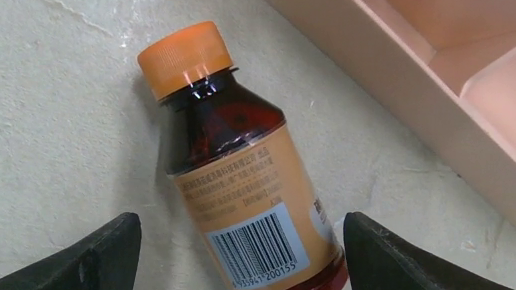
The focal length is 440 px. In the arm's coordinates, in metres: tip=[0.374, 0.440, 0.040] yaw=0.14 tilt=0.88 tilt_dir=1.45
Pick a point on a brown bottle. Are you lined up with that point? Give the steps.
Brown bottle: pixel (236, 171)
Where the gripper would land if lowered vertically: (241, 220)
Error right in the image ≈ -0.007 m
Error up in the image ≈ 0.018 m
Image right, in the arm's axes = (cos(yaw), sin(yaw)) = (cos(0.14), sin(0.14)) = (0.990, 0.140)
Image up, in the arm's axes = (-sin(yaw), cos(yaw)) = (-0.140, 0.990)
Move = error right · image right + error up · image up = -0.007 · (0.990, 0.140) + 0.018 · (-0.140, 0.990) = (-0.009, 0.017) m
Goal = tip + move = (0.374, 0.440) + (-0.009, 0.017) = (0.365, 0.457) m
Length of the move = √((-0.009)² + 0.017²) = 0.019 m
Lined up (within 0.02 m)? 0.019 < 0.02, so yes
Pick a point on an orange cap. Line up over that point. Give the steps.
Orange cap: pixel (189, 54)
Where the gripper would land if lowered vertically: (241, 220)
Error right in the image ≈ -0.019 m
Error up in the image ≈ 0.053 m
Image right, in the arm's axes = (cos(yaw), sin(yaw)) = (cos(0.14), sin(0.14)) = (0.990, 0.140)
Image up, in the arm's axes = (-sin(yaw), cos(yaw)) = (-0.140, 0.990)
Move = error right · image right + error up · image up = -0.019 · (0.990, 0.140) + 0.053 · (-0.140, 0.990) = (-0.026, 0.050) m
Goal = tip + move = (0.374, 0.440) + (-0.026, 0.050) = (0.348, 0.490) m
Length of the move = √((-0.026)² + 0.050²) = 0.056 m
Lined up before moving (within 0.02 m)? 0.056 ≥ 0.02, so no
